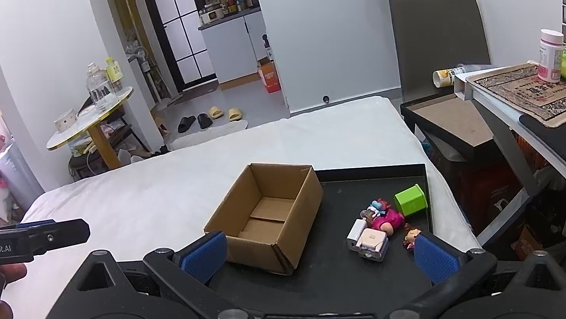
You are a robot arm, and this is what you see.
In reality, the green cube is 0.058 m wide.
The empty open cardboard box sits 0.620 m from the camera.
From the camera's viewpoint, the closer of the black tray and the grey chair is the black tray.
